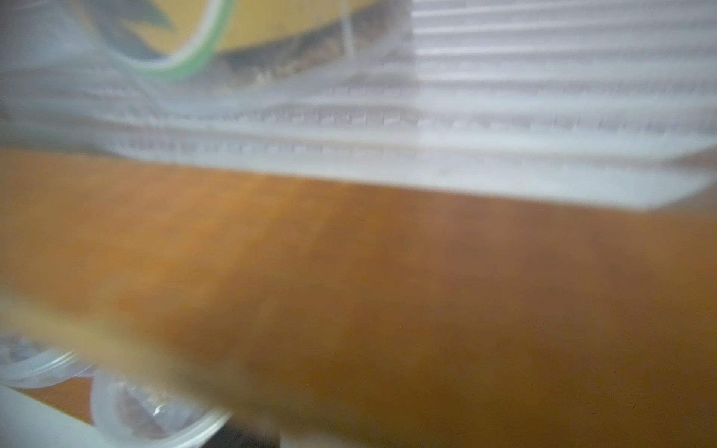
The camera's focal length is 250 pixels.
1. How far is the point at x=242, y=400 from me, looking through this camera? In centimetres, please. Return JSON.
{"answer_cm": 10.6}
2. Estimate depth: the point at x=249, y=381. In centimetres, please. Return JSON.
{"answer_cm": 11.1}
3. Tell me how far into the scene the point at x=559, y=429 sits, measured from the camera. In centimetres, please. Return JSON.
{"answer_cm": 6.1}
